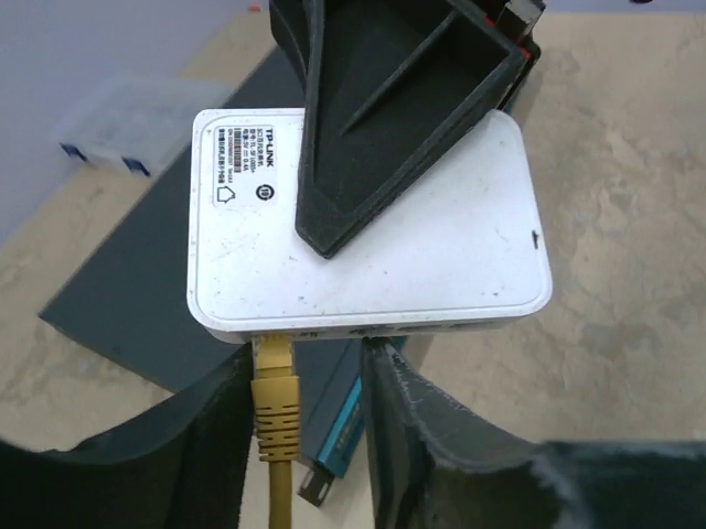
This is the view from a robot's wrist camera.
Question: How far is it from the point at (x=59, y=164) over to the point at (x=148, y=208)?
a. 18.2 inches
b. 9.3 inches
c. 35.7 inches
d. 4.7 inches
Answer: b

Question: I need to know: is the point at (x=396, y=225) over 4 inches from the camera?
a. No
b. Yes
Answer: b

Question: Please determine how far apart the point at (x=616, y=205) and the point at (x=59, y=56) are.
a. 34.9 inches
b. 24.4 inches
Answer: b

Question: The point at (x=59, y=56): more than 10 inches from the lens or not?
a. Yes
b. No
Answer: a

Question: Estimate the distance between the camera and the point at (x=59, y=164).
a. 5.3 inches
b. 8.7 inches
c. 14.1 inches
d. 22.9 inches
Answer: d

Question: Estimate how far from the lens the point at (x=108, y=418) is.
a. 14.6 inches
b. 7.5 inches
c. 3.9 inches
d. 2.0 inches
Answer: a

Question: what's the real distance the point at (x=108, y=418) to the point at (x=394, y=500)
a. 3.1 inches
b. 1.4 inches
c. 14.2 inches
d. 6.6 inches
Answer: c

